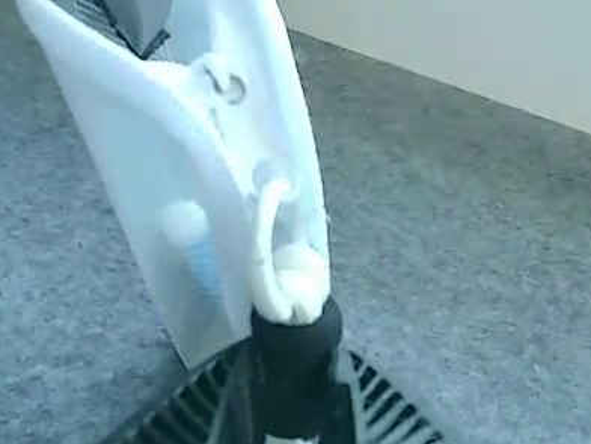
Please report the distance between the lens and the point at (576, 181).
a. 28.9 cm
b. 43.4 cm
b

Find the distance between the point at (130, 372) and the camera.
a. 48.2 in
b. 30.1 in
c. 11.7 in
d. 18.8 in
c

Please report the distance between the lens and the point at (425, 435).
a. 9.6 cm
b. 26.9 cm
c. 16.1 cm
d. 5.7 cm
a

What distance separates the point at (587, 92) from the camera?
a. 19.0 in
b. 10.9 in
a

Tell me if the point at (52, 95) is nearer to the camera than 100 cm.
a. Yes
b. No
a

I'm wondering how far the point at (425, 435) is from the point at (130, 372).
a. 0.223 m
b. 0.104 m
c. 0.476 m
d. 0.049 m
a

